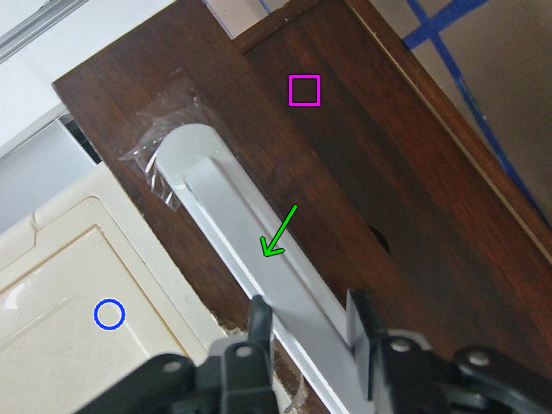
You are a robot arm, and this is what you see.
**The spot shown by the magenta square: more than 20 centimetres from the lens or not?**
Yes

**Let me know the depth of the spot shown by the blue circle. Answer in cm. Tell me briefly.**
27.5 centimetres, roughly.

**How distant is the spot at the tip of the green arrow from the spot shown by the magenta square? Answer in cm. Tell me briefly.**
Roughly 17.2 centimetres.

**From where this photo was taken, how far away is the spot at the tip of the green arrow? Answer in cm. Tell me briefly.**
About 14.2 centimetres.

